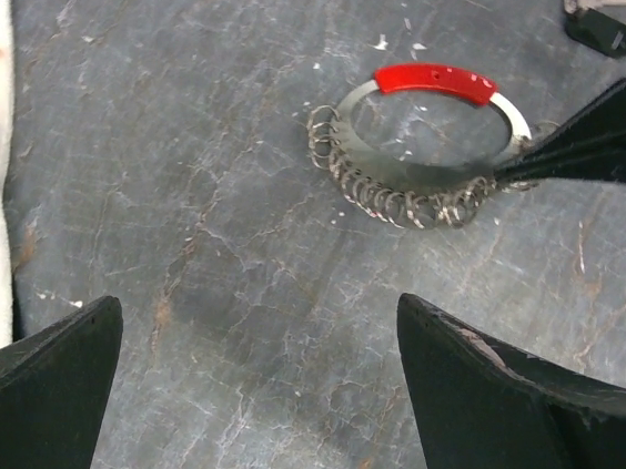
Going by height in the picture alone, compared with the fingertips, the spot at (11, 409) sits lower.
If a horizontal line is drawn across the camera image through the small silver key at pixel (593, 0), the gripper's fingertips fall below it.
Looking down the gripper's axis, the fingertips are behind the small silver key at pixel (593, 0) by 24.8 cm.
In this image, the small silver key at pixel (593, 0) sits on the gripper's right.
